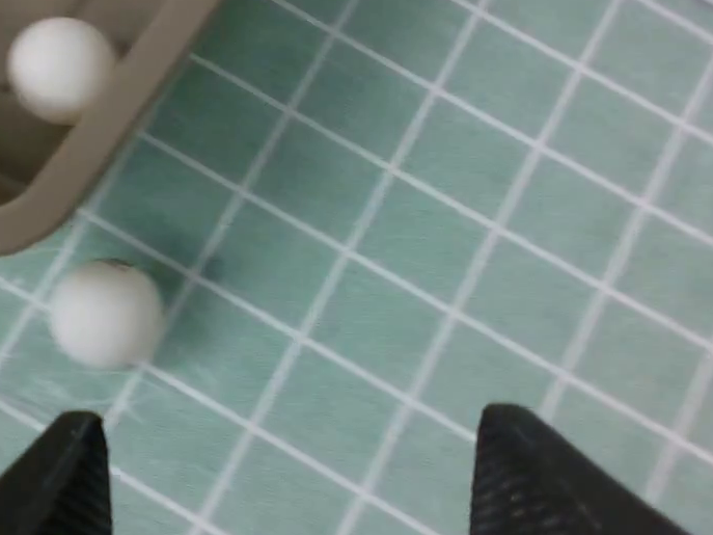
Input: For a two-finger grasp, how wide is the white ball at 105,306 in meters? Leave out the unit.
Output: 0.040
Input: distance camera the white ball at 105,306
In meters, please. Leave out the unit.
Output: 0.324
